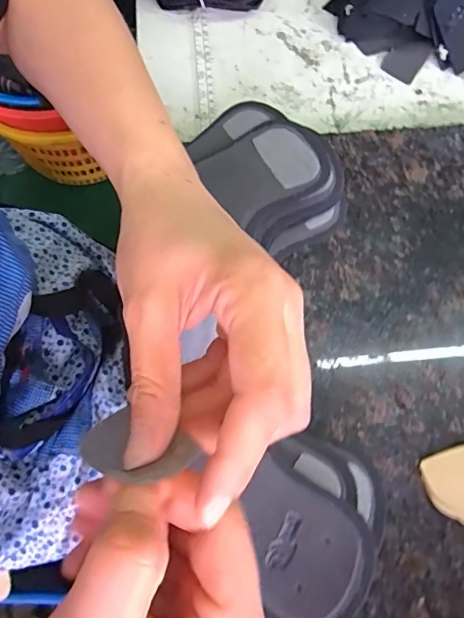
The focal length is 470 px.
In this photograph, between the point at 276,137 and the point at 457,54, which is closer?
the point at 276,137

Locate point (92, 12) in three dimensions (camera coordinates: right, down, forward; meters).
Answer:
(-0.082, -0.176, 0.251)

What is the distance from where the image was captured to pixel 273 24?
0.474m

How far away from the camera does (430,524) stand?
1.068 feet

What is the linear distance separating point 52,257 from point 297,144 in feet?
0.861

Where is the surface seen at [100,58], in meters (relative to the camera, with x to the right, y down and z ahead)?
(-0.074, -0.140, 0.240)

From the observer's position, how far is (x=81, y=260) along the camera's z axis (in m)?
0.477

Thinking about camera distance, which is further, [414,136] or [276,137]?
[414,136]

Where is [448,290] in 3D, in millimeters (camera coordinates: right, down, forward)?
(163, -17, 376)

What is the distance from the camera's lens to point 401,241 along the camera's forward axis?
1.263 feet

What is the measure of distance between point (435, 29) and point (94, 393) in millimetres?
490

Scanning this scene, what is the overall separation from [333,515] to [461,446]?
112 millimetres

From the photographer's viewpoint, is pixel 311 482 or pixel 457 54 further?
pixel 457 54

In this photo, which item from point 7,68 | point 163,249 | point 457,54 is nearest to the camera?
point 163,249

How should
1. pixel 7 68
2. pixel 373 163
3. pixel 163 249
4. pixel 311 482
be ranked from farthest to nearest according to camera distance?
pixel 7 68, pixel 373 163, pixel 311 482, pixel 163 249

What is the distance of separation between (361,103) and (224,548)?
42.3 cm

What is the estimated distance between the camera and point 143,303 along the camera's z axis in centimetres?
18.6

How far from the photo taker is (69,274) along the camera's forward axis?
0.452 metres

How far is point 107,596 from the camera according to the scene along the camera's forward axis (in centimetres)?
13.9

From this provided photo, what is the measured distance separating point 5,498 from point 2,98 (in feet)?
2.702

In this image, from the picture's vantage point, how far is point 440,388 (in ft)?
1.151

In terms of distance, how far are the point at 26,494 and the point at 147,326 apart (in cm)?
29.9

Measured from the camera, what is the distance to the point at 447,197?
15.79 inches
